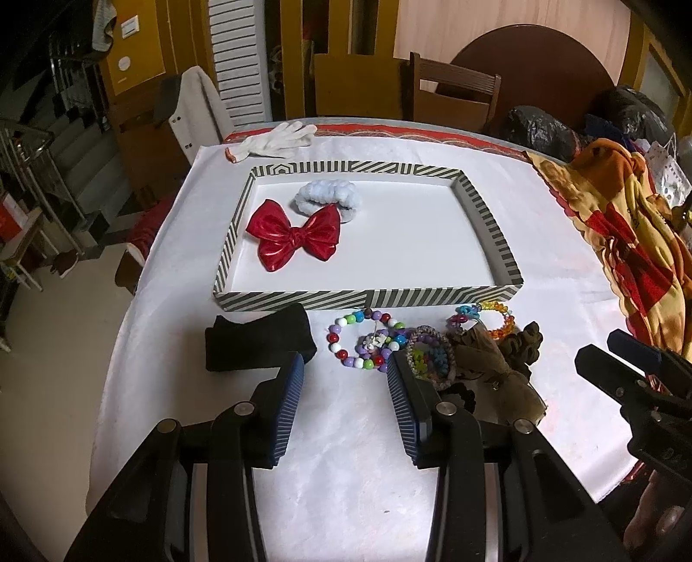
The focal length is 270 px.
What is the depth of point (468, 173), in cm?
43.4
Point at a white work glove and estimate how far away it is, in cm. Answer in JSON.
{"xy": [277, 143], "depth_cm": 44.8}
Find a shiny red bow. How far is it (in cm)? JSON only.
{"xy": [280, 238], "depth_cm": 28.9}
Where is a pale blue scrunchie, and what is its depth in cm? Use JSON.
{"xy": [318, 194], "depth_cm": 30.8}
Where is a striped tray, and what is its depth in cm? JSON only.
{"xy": [508, 282], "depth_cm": 27.3}
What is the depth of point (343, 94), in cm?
80.4
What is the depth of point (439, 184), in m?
0.390
